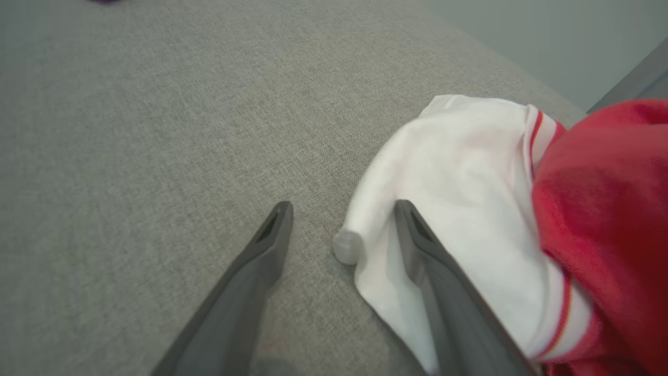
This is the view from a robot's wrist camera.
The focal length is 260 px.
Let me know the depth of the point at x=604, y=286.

6.9 centimeters

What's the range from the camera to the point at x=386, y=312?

9.0 centimeters

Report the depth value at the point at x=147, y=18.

18.3 centimeters

